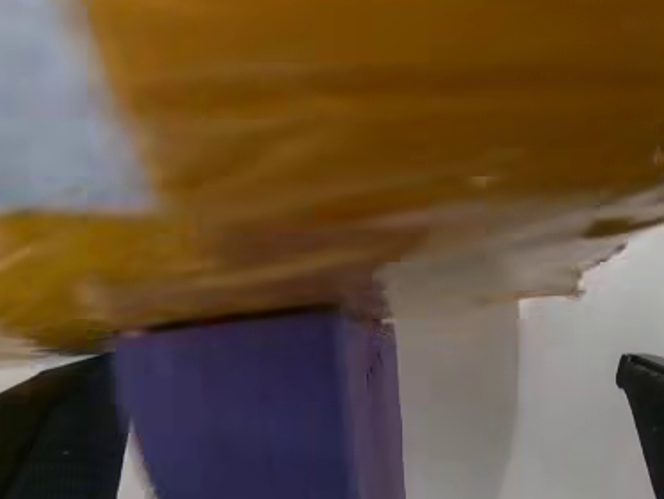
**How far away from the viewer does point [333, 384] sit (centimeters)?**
About 6.7 cm

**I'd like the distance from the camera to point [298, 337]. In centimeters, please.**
About 6.6 cm

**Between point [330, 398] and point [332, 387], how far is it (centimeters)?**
About 0.1 cm

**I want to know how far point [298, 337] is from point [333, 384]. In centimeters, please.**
About 0.6 cm

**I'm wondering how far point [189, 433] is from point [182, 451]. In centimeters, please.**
About 0.2 cm

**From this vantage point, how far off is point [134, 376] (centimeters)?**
About 7.1 cm

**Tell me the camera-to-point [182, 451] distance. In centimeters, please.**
About 7.2 cm

